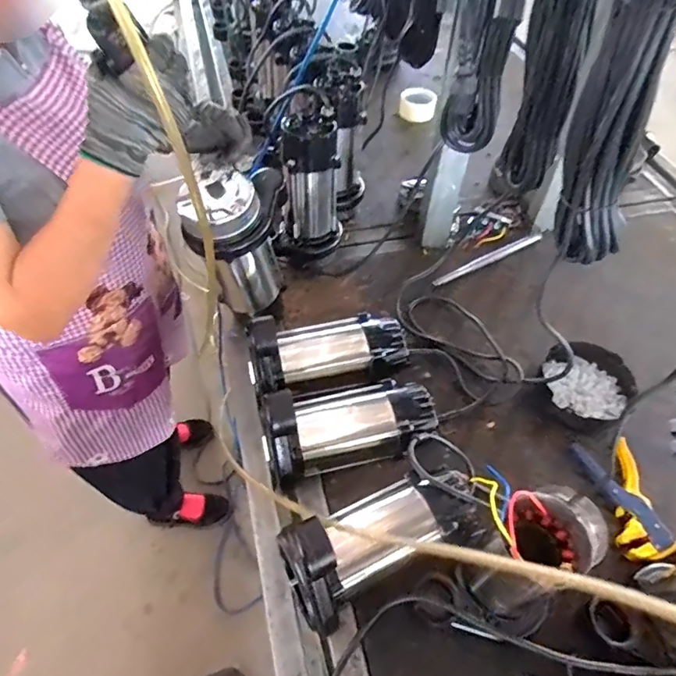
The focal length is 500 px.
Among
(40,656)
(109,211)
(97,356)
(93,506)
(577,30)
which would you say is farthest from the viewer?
(93,506)

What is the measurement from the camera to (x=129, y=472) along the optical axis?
115.9 centimetres

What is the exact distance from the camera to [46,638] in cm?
122.7

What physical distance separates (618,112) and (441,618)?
1.805 feet

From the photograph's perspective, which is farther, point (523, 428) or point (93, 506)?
point (93, 506)

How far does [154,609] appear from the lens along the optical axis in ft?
4.149

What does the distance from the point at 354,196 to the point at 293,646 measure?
77.4 centimetres

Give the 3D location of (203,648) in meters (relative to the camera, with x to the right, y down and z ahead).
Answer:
(-0.332, 0.765, 1.226)

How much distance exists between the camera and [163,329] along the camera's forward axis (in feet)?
3.469

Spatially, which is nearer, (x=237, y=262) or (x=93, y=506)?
(x=237, y=262)

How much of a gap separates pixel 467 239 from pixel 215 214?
1.825 feet

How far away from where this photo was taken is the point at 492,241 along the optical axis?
3.314ft

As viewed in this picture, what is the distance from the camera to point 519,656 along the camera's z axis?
0.546m

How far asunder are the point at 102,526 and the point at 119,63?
1286 millimetres

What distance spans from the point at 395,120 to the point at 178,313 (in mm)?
758

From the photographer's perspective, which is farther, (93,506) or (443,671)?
(93,506)

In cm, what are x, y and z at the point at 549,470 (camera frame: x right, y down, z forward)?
(31.5, 19.7, 74.1)

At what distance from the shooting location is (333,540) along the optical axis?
0.573m

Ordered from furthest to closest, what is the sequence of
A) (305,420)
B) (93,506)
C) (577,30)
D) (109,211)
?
(93,506)
(305,420)
(109,211)
(577,30)

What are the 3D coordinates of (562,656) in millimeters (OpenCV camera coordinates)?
(247, 351, 548)

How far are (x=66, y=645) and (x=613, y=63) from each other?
1542 mm

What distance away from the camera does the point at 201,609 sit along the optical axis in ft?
4.159

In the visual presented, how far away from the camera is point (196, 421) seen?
154.1 centimetres
